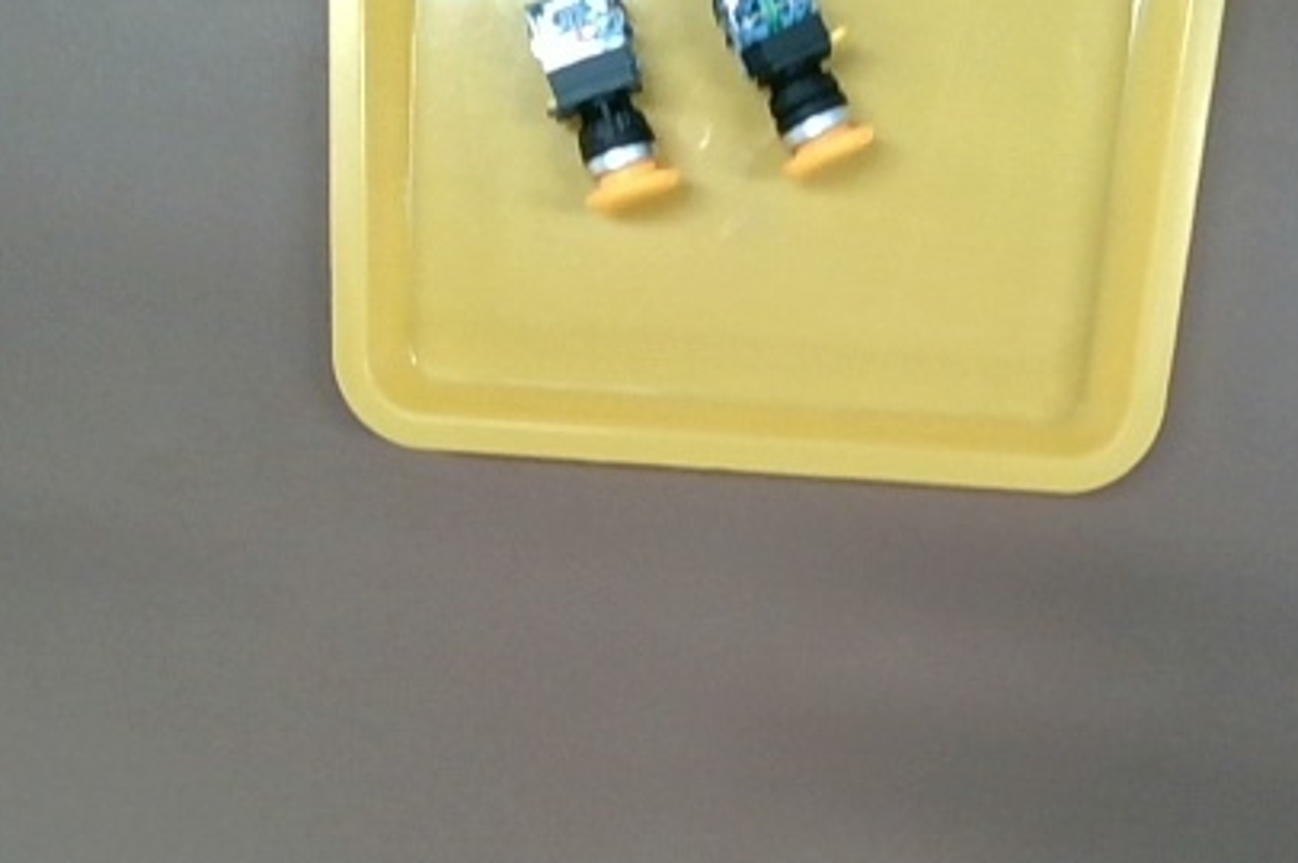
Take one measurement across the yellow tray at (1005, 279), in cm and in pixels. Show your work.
Physical size ~ 34.0 cm
Opposite edges: (329, 78), (1203, 140)
Size in pixels = sqrt((1203 - 329)**2 + (140 - 78)**2) = 876 px
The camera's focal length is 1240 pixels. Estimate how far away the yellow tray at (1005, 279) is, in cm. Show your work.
Depth = focal length * physical size / size in pixels = 1240 * 34.0 / 876 = 48.1 cm
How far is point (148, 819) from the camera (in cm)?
57.4
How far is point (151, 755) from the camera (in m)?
0.567
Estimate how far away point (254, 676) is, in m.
0.556
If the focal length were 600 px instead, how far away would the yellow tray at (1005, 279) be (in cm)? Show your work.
Depth = focal length * physical size / size in pixels = 600 * 34.0 / 876 = 23.3 cm
